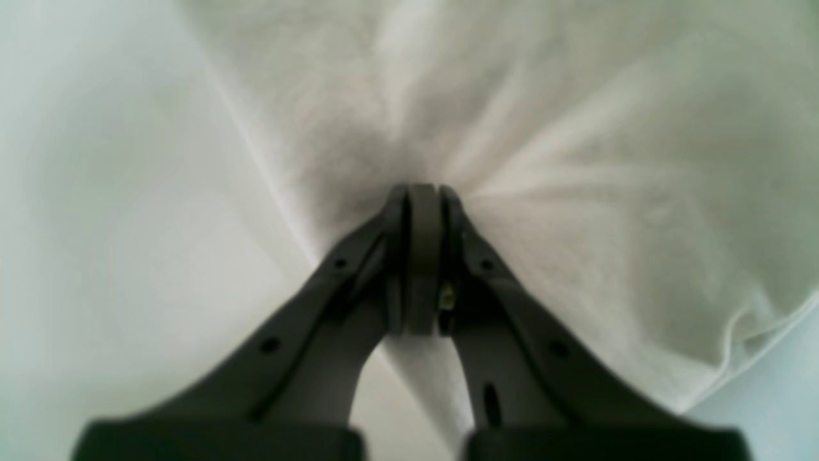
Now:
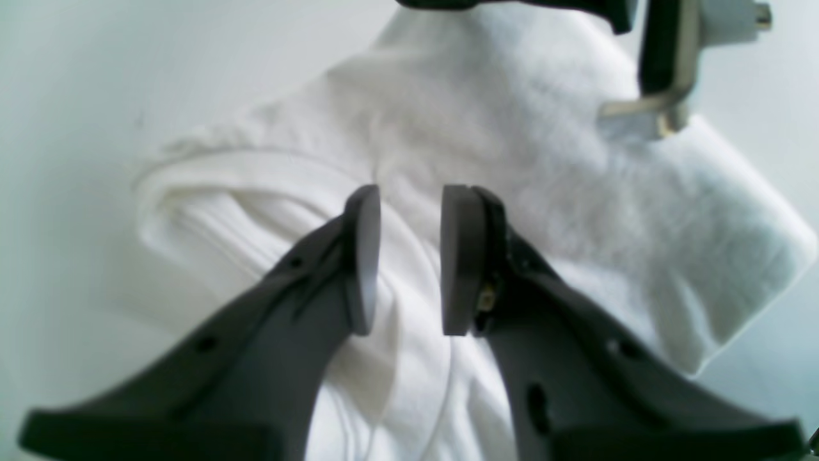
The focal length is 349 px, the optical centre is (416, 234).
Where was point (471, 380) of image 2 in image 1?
hidden
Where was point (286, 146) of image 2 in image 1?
[288, 18]
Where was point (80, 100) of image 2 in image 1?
out of view
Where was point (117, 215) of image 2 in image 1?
[35, 136]
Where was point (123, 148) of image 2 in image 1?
[31, 32]
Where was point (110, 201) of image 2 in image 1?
[22, 115]
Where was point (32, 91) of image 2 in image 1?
out of view
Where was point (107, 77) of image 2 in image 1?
out of view
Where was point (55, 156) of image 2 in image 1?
out of view
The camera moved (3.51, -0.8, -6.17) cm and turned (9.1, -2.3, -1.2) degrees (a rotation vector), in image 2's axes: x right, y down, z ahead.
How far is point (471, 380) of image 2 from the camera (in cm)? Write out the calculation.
Same point in image 1: hidden, so can't triangulate
Depth ≈ 16.6 cm
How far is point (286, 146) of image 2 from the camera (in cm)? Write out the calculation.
Same point in image 1: (288, 18)
Lens distortion: small
With the camera's turn undone = (288, 18) rotated by (-9.1, 2.3, 1.2) degrees = (317, 88)
Shift in y = 88 − 146 = -58 px
Pixels from centre = 88 − 234 = -146 px
Depth = (focal length × move down − pixels from centre × move ahead) / shift = (349 × (-0.8) − (-146) × (-6.17)) / (-58) = (-279.2 − 900.82) / (-58) = -1180.02 / (-58) = 20.3 cm
